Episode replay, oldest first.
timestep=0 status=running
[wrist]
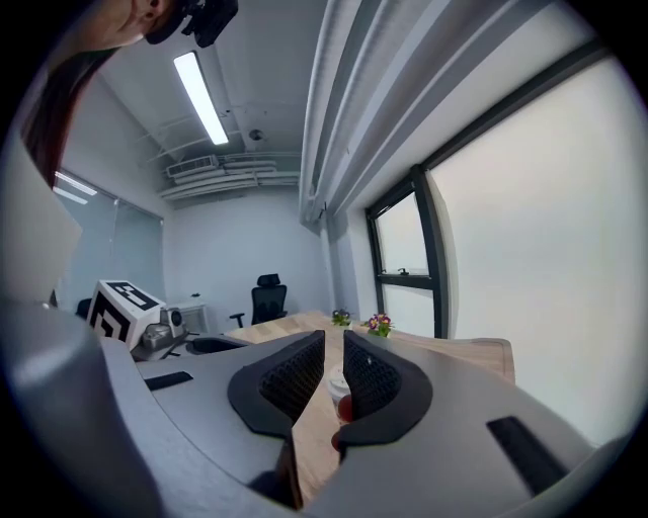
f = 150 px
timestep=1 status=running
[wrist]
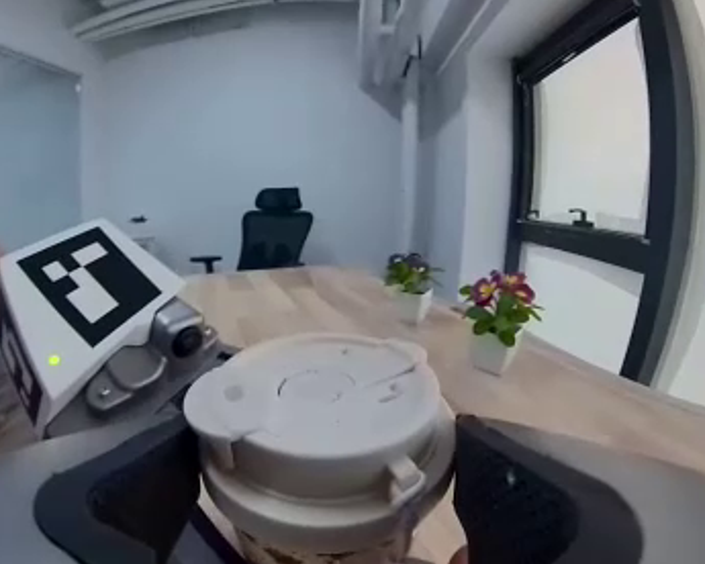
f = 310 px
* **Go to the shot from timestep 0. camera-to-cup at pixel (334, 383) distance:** 0.2 meters
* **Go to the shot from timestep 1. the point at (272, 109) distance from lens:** 2.4 meters
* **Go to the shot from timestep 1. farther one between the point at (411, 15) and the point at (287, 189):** The point at (287, 189)
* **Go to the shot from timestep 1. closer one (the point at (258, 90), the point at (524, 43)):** The point at (524, 43)
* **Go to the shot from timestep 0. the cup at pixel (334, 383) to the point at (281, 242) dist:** 2.7 meters
